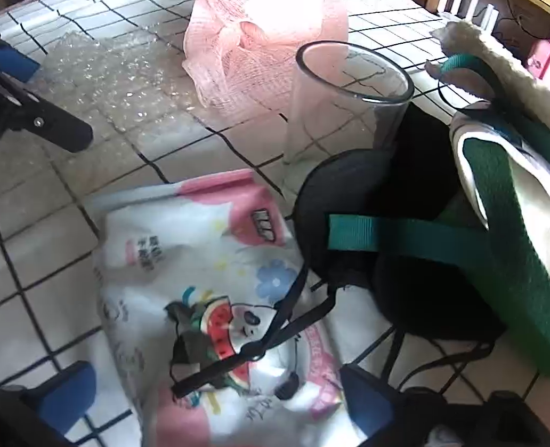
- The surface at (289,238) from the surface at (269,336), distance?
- 47 mm
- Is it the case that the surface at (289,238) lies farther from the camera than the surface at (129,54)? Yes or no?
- No
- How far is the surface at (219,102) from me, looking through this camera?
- 231 mm
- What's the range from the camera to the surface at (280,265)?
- 162 mm
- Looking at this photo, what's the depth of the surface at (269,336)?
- 141 mm
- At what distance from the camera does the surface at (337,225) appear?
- 170 mm
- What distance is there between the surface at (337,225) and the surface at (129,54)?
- 244 mm
